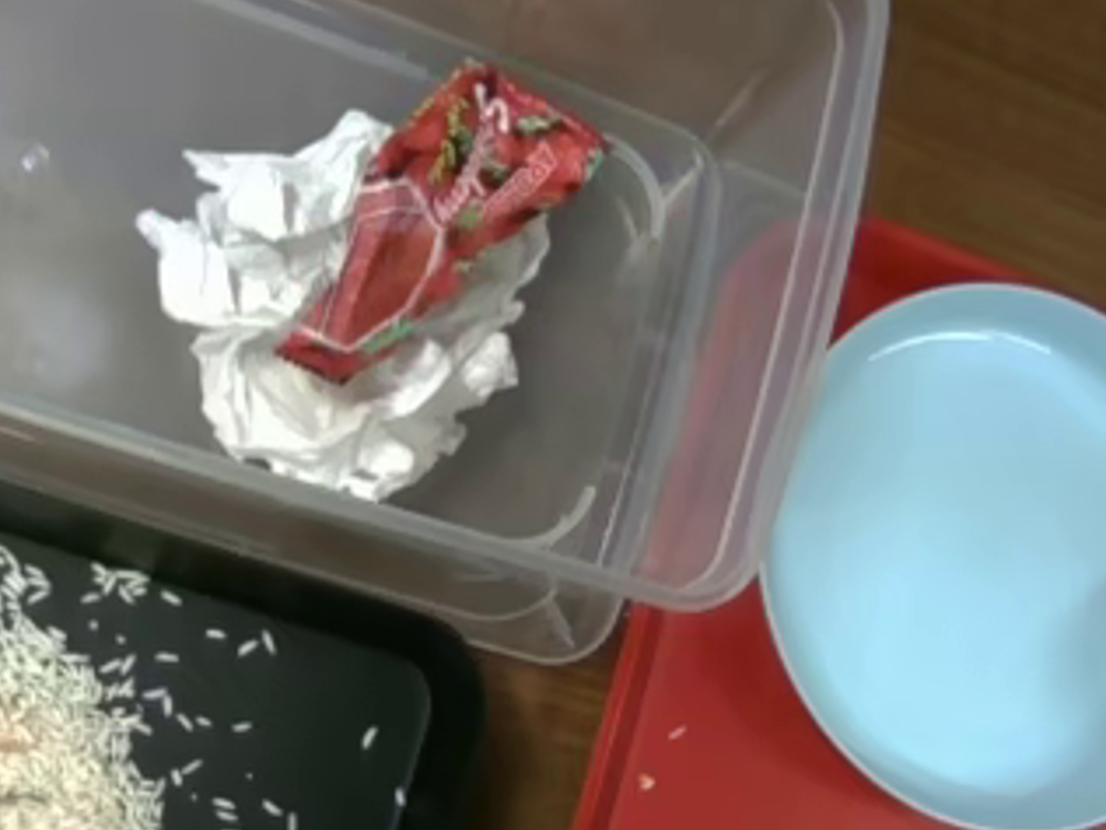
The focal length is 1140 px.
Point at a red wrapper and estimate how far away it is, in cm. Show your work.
Position in the image: (484, 162)
Endpoints: (369, 173), (463, 267)
Size in pixels = √((463 - 369)² + (267 - 173)²) = 133 px
Actual size ≈ 3.9 cm
Distance = focal length · actual size / size in pixels = 1140 · 3.9 / 133 = 33.4 cm
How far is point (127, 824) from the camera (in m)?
0.326
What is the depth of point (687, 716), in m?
0.365
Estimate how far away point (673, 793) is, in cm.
36.1
